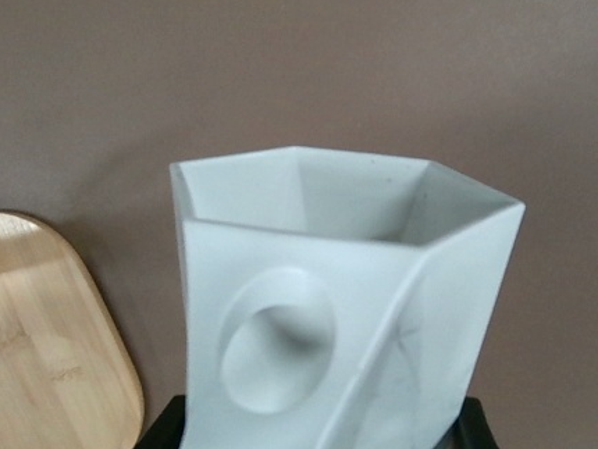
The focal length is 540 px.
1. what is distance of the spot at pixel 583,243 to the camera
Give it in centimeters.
It's roughly 41.6 cm from the lens.
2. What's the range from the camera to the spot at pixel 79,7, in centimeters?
38.4 cm, roughly.
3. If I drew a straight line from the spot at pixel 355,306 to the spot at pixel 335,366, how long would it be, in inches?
I get 0.5 in.
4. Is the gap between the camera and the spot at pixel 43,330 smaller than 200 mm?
no
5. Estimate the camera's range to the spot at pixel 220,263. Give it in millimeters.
The camera is 108 mm from the spot at pixel 220,263.
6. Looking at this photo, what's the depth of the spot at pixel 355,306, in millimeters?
It's roughly 103 mm from the lens.
